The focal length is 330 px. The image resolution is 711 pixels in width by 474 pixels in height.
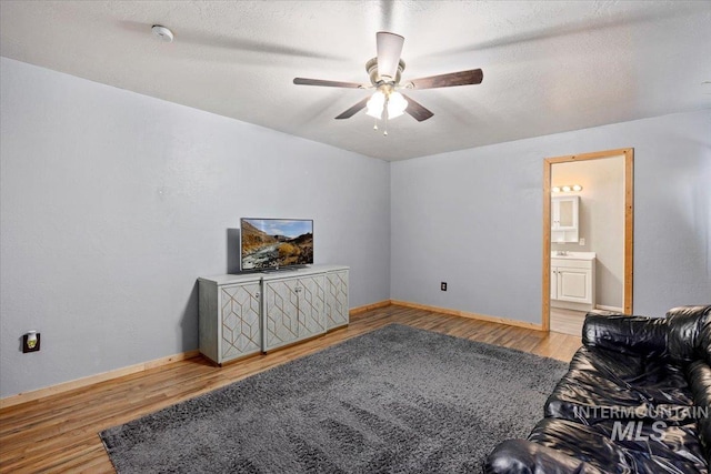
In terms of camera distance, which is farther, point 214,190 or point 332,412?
point 214,190

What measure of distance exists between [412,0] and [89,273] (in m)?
3.14

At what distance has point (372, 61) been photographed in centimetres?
230

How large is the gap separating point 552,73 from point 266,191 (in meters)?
3.08

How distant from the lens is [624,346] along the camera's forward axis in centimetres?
224

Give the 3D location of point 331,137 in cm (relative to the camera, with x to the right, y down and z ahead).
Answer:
(-31, -131, 432)

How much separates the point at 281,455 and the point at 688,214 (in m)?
4.38

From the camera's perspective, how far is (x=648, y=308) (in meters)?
3.58

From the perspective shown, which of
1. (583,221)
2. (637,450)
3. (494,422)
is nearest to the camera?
(637,450)

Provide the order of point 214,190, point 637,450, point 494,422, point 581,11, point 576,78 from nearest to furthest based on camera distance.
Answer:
point 637,450
point 581,11
point 494,422
point 576,78
point 214,190

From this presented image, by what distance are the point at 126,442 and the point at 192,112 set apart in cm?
286

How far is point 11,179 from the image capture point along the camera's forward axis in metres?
2.42

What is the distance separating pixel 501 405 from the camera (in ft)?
7.88

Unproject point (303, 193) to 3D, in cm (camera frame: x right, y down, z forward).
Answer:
(-70, -59, 445)

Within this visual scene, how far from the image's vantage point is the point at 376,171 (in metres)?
5.55

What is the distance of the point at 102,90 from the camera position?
2.79 meters

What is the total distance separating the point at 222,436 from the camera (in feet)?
6.72

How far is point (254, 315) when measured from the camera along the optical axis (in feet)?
11.1

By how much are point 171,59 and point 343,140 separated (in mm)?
2391

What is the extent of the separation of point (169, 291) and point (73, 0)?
232 cm

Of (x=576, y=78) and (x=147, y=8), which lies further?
(x=576, y=78)

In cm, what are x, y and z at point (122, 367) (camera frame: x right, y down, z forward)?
(-207, 116, 292)

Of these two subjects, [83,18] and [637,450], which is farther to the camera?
[83,18]
